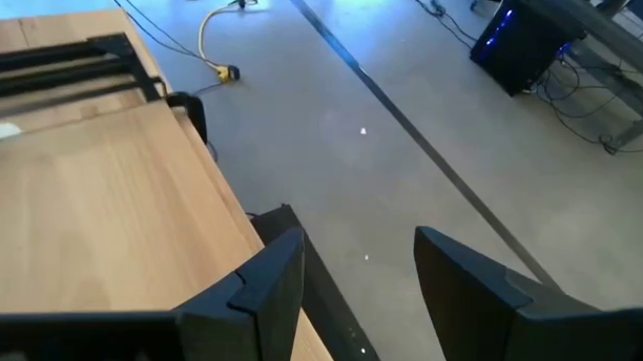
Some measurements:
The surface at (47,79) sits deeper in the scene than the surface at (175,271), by 24.0 cm.
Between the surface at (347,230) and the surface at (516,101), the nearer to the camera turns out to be the surface at (347,230).
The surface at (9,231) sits 28.2 cm from the camera.
